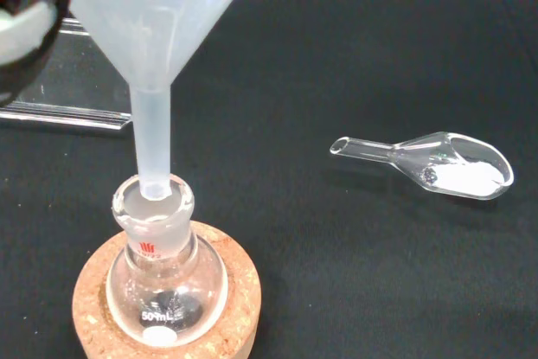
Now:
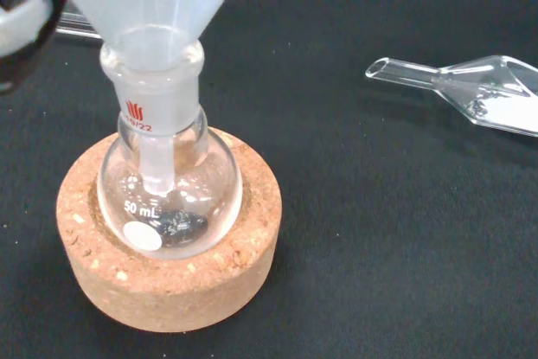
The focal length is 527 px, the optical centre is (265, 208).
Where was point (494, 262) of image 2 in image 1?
[443, 322]
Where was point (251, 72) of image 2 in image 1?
[230, 151]
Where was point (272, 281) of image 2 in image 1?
[256, 353]
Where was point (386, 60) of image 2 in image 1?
[346, 139]
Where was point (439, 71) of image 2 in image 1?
[393, 147]
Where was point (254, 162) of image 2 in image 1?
[237, 253]
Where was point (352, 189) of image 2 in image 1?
[321, 260]
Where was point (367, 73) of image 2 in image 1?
[331, 150]
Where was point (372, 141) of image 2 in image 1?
[338, 212]
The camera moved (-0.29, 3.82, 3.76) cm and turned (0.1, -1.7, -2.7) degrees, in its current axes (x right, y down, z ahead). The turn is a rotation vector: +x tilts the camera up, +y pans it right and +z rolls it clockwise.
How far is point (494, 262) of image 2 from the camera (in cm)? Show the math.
In image 1: (443, 322)
Lens distortion: small
Corrected for the turn = (443, 322) rotated by (-0.1, 1.7, 2.7) degrees = (455, 333)
Parallax in y = 333 - 262 = 71 px
Pixels from centre = 333 - 208 = 125 px
Depth = (focal length × move down - pixels from centre × move ahead) / parallax = (527 × 3.82 - 125 × 3.76) / 71 = (2013.14 - 470) / 71 = 1543.14 / 71 = 21.7 cm
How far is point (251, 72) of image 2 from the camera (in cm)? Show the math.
In image 1: (230, 151)
Lens distortion: small
Corrected for the turn = (230, 151) rotated by (-0.1, 1.7, 2.7) degrees = (248, 151)
Parallax in y = 151 - 72 = 79 px
Pixels from centre = 151 - 208 = -57 px
Depth = (focal length × move down - pixels from centre × move ahead) / parallax = (527 × 3.82 - (-57) × 3.76) / 79 = (2013.14 - (-214.32)) / 79 = 2227.46 / 79 = 28.2 cm
